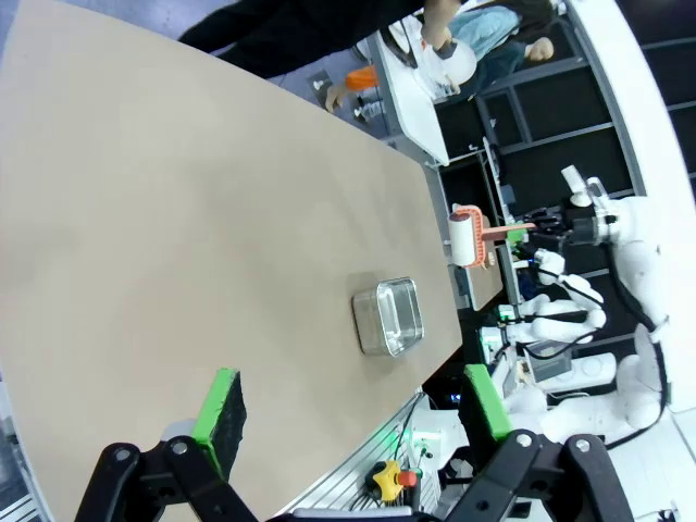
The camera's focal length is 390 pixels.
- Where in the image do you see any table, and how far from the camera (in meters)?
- x=164, y=218, 0.37 m
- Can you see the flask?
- no
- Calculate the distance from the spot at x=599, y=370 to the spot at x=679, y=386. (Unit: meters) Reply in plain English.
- My estimate is 1.05 m.
